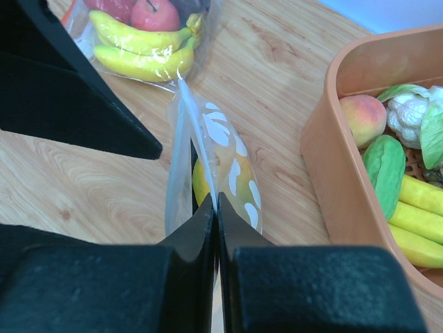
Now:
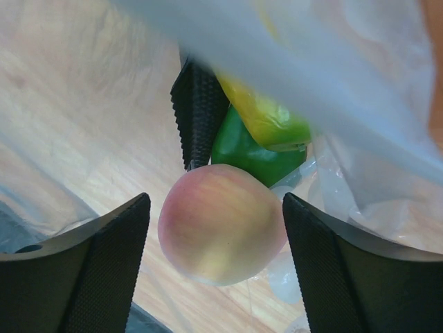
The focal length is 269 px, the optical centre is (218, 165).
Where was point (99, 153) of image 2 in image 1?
hidden
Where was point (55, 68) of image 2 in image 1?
[93, 206]
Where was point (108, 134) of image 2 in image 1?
hidden
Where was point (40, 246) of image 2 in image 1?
on the gripper
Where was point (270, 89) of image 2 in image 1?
hidden
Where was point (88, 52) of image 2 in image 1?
[118, 196]
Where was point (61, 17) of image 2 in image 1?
[103, 174]
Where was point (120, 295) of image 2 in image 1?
on the gripper
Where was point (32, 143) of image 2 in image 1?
hidden
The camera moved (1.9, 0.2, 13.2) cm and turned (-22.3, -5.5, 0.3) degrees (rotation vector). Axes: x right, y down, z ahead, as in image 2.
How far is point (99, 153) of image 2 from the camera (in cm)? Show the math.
Same point in image 1: hidden, so can't triangulate
Depth by eye ≈ 27.1 cm
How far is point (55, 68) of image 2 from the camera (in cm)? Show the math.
Same point in image 1: (93, 206)
Lens distortion: small
Without the rotation = (93, 206) rotated by (22.3, 5.5, -0.3) degrees = (122, 101)
Shift in x = 122 − 55 = 67 px
Pixels from centre = 122 − 218 = -96 px
Depth = (focal length × move right − pixels from centre × move ahead) ÷ shift = (269 × 1.9 − (-96) × 13.2) ÷ 67 = (511.1 − (-1267.2)) ÷ 67 = 1778.3 ÷ 67 = 26.5 cm
